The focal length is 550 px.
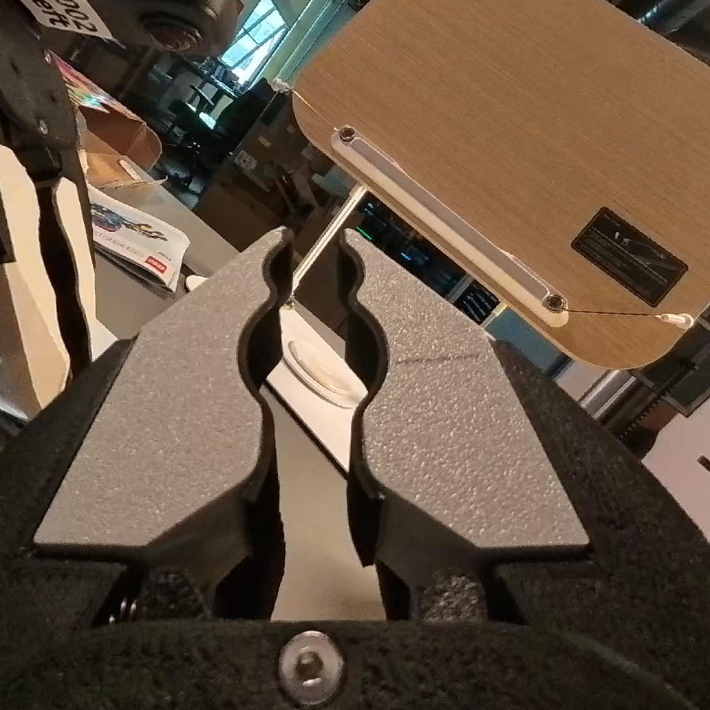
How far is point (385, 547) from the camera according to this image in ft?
0.255

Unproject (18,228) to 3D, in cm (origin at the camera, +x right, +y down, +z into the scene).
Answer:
(-11.4, -4.3, 17.3)

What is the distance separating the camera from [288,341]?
0.464 metres

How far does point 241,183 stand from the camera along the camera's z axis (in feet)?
9.380

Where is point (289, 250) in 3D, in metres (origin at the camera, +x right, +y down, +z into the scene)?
(-0.016, -0.025, 0.125)

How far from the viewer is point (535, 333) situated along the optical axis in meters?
4.552

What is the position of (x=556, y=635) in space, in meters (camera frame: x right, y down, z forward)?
(0.019, 0.027, 0.061)

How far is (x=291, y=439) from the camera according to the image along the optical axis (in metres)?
0.350

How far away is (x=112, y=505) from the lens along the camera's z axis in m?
0.070

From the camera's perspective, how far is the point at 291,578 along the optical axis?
0.253 meters

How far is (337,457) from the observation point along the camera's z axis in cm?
36.7

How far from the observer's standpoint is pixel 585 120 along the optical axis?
16.15 inches
